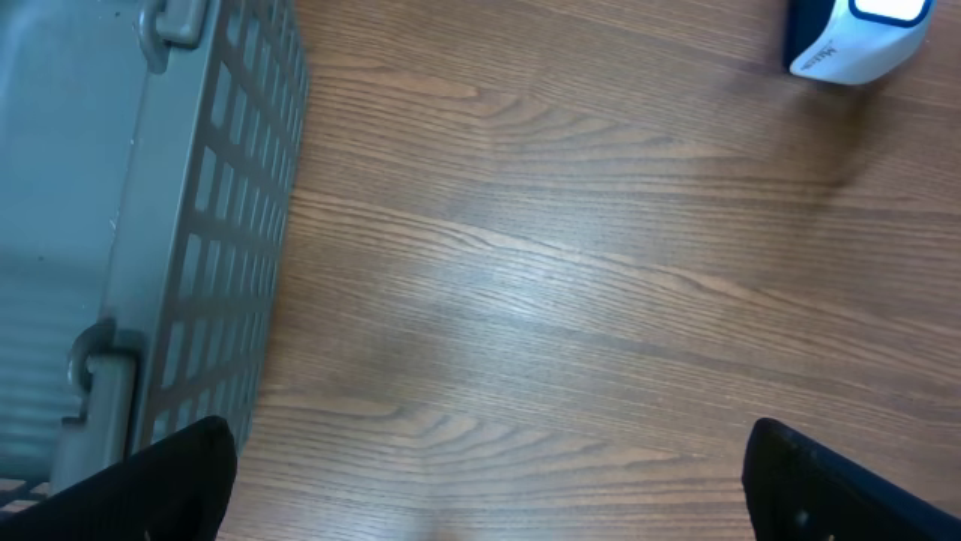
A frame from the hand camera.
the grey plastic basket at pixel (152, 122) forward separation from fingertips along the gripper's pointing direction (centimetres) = 10.6
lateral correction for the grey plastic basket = left
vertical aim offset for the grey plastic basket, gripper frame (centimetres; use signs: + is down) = -4.4
